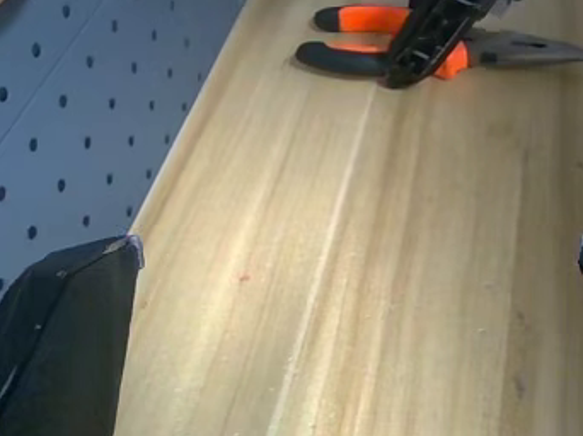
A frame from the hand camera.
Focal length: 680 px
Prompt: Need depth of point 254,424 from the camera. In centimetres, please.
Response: The depth is 25.6 centimetres.

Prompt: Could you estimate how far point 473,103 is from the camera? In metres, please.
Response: About 0.345 metres from the camera.

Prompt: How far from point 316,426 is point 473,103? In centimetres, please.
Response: Around 18.6 centimetres, point to point.

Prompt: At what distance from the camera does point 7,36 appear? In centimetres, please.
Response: It's roughly 23.3 centimetres from the lens.

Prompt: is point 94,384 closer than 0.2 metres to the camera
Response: Yes

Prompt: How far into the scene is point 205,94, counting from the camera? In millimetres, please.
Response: Depth: 377 millimetres.

